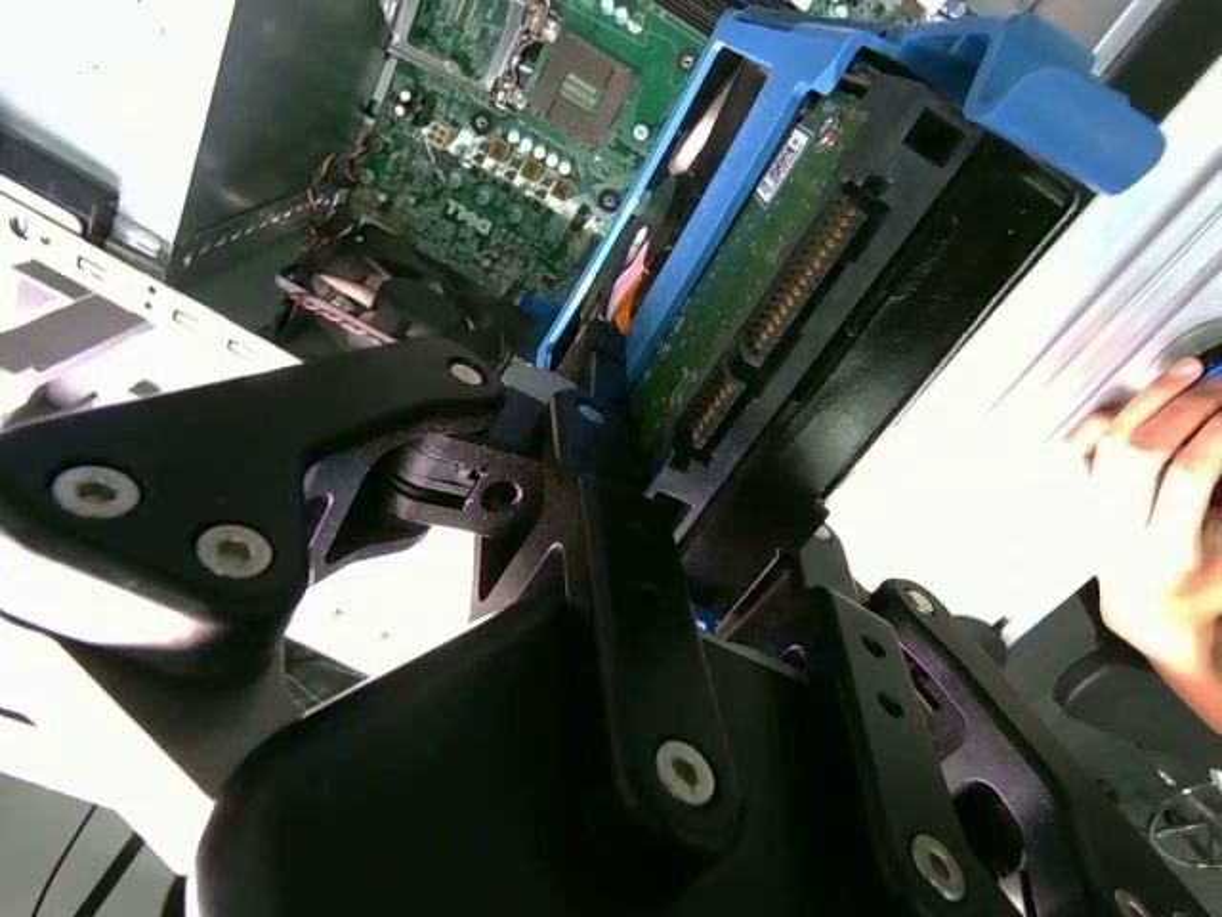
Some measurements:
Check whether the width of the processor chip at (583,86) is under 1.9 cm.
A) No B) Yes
A
